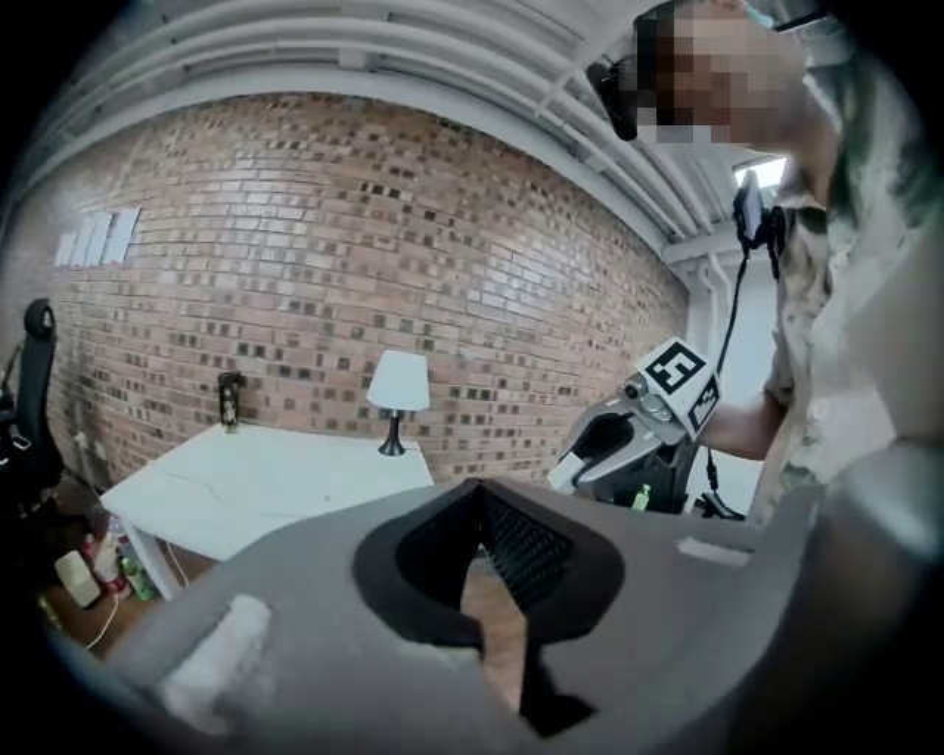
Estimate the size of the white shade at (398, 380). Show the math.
True size ≈ 17.7 cm
Edges: (398, 351), (398, 409)
Size in the image = 409 − 351 = 58 px
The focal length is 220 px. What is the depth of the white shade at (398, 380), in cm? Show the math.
Distance = focal length × true size / size in the image = 220 × 17.7 / 58 = 67.1 cm
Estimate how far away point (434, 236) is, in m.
0.786
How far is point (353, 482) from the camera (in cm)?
50.9
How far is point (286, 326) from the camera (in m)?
0.637
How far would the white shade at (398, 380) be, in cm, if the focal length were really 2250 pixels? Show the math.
Distance = focal length × true size / size in the image = 2250 × 17.7 / 58 = 686.6 cm
